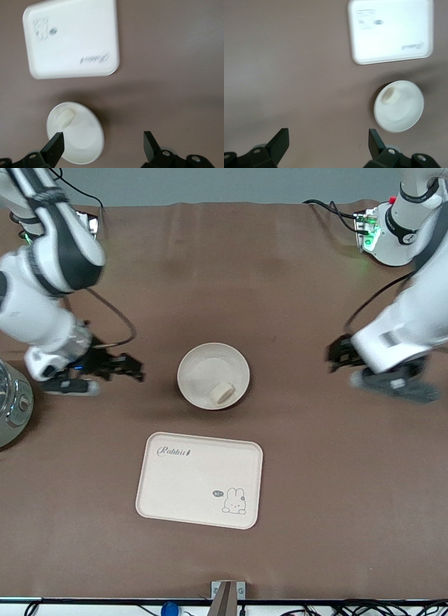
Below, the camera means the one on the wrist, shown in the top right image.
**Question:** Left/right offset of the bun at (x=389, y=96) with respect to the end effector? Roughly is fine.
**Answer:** right by 211 mm

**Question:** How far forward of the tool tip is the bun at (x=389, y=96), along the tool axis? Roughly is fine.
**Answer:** 357 mm

